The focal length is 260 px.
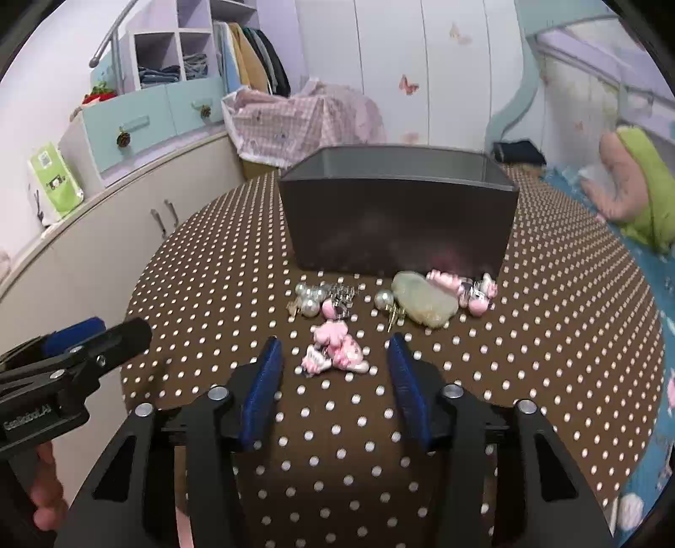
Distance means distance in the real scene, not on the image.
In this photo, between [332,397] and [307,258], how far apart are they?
0.327 ft

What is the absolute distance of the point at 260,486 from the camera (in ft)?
0.261

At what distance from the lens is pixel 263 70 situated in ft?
3.368

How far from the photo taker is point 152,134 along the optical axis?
2.185ft

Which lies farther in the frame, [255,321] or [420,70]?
[420,70]

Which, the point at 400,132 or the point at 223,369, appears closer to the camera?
the point at 223,369

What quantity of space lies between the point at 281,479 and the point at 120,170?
95.8 centimetres

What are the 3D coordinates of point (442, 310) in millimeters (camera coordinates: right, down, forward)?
(59, 16, 133)

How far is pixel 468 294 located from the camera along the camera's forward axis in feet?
0.448

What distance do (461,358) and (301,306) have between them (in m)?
0.095

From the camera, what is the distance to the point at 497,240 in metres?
0.129

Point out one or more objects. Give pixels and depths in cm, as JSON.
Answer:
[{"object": "polka-dot table", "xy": [549, 337], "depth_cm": 11.2}, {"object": "pale green stone", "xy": [424, 304], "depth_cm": 13.7}, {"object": "dark grey open box", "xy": [399, 219], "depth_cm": 14.2}]

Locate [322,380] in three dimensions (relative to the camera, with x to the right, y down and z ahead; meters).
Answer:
(-0.005, 0.048, 0.120)

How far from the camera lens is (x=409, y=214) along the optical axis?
13.8 centimetres

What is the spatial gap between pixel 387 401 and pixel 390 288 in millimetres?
77

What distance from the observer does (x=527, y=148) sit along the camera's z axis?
1036 mm

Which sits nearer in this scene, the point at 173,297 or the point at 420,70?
the point at 173,297

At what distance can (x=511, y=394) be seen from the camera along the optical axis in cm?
9.5
